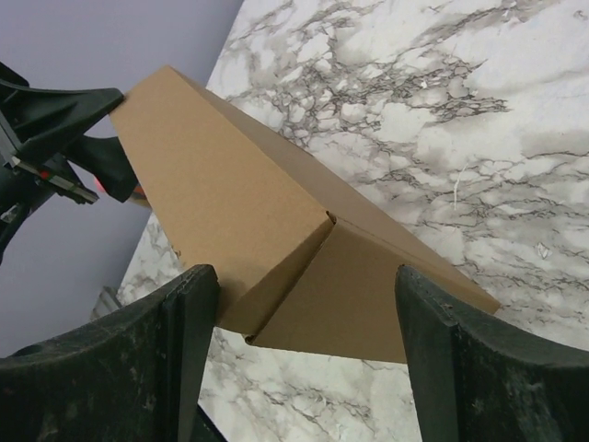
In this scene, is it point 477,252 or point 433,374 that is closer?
point 433,374

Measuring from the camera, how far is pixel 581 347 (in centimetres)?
22.3

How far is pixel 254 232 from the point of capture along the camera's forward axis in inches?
6.21

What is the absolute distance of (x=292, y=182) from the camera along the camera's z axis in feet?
0.54

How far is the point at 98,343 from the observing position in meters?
0.08

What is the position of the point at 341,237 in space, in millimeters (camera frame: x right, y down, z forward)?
(18, 6, 149)

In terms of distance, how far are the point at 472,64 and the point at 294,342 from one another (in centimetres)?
29.5

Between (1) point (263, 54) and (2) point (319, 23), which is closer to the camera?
(2) point (319, 23)

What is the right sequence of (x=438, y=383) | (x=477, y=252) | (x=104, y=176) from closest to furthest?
(x=438, y=383) < (x=477, y=252) < (x=104, y=176)

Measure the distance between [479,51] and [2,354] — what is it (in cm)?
81.3

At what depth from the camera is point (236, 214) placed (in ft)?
0.55

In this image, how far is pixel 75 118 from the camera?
31.2 centimetres

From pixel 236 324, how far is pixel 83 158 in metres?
0.32

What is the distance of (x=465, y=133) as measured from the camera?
0.32m

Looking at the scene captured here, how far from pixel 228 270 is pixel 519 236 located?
214 mm

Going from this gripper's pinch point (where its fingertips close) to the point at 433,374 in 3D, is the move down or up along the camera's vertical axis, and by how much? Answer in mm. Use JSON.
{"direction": "down", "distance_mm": 18}

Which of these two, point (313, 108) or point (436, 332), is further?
point (313, 108)

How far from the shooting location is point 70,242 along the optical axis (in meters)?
0.70

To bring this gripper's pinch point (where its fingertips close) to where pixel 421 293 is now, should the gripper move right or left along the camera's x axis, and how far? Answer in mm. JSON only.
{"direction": "right", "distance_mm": 31}

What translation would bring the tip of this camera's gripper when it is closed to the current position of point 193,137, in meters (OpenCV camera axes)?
(-0.060, -0.066, 0.077)

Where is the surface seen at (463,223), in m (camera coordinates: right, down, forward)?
(0.130, 0.002, 0.300)

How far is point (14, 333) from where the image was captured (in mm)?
681

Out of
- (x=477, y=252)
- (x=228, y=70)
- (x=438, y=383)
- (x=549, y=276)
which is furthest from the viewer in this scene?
(x=228, y=70)

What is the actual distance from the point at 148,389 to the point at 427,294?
0.07 meters

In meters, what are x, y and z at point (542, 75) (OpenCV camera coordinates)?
(0.189, -0.111, 0.290)

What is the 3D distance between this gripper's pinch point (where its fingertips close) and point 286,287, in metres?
0.009

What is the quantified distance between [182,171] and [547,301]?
0.767 ft
